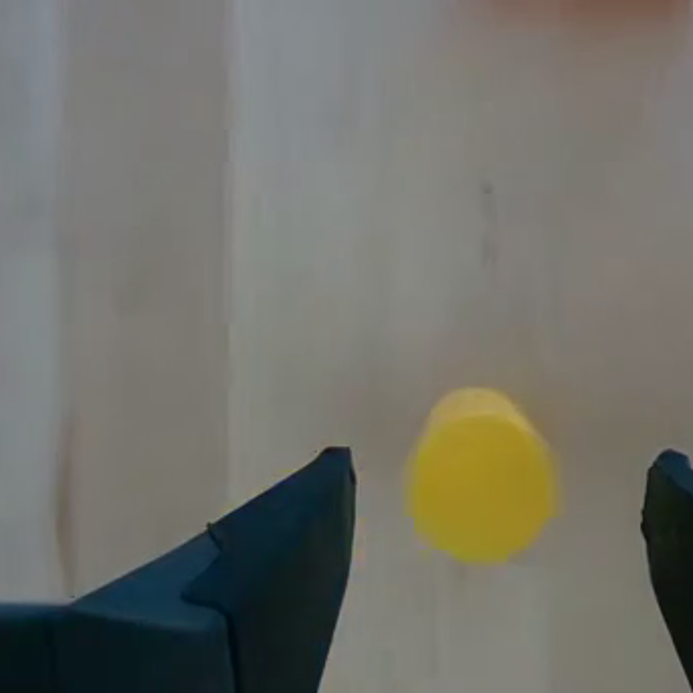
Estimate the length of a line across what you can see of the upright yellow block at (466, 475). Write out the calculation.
True size ≈ 2.8 cm
Edge pixels: (407, 475), (556, 475)
Size in pixels = 556 - 407 = 149 px
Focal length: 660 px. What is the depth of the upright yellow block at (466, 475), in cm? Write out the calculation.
Distance = focal length · true size / size in pixels = 660 · 2.8 / 149 = 12.4 cm
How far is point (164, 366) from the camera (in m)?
0.187
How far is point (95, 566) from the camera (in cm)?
19.0
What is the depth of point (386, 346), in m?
0.184
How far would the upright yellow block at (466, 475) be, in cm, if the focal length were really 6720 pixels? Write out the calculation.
Distance = focal length · true size / size in pixels = 6720 · 2.8 / 149 = 126.3 cm
